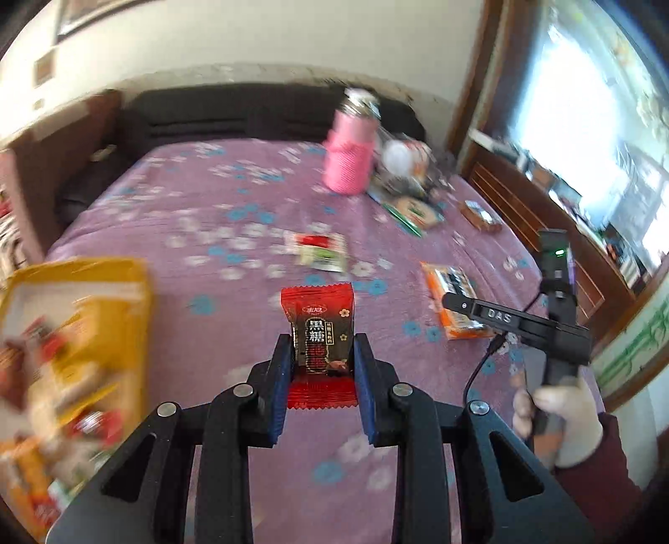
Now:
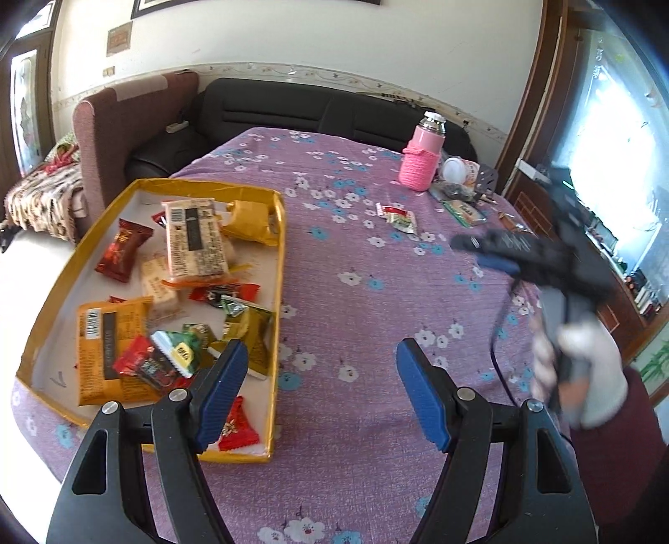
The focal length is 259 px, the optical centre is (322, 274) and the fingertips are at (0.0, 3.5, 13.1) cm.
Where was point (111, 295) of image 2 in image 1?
[17, 427]
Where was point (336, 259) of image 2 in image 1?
[222, 347]
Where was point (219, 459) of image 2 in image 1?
out of view
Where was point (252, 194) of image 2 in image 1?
[111, 270]
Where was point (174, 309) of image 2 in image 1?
[61, 450]
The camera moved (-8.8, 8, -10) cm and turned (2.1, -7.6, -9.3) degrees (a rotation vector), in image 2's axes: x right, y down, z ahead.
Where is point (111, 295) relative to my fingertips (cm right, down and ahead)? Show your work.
In image 1: (17, 427)
Lens distortion: too large to triangulate
Depth by eye ≈ 20.1 cm
Right of the camera ≈ -21.9 cm
Down from the camera ≈ 2.2 cm
Offset = (right, down, depth) − fingertips = (-21.9, 2.2, 20.1) − (0.0, 3.5, 13.1) = (-21.9, -1.3, 7.0) cm
Between the fingers? no
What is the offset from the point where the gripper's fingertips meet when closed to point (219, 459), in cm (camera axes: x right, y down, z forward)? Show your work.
In image 1: out of view, so can't triangulate
Depth by eye ≈ 11.5 cm
Right of the camera ≈ -6.1 cm
Down from the camera ≈ 10.9 cm
Offset = (right, down, depth) − fingertips = (-6.1, 10.9, 11.5) − (0.0, 3.5, 13.1) = (-6.1, 7.4, -1.6) cm
Between the fingers? no
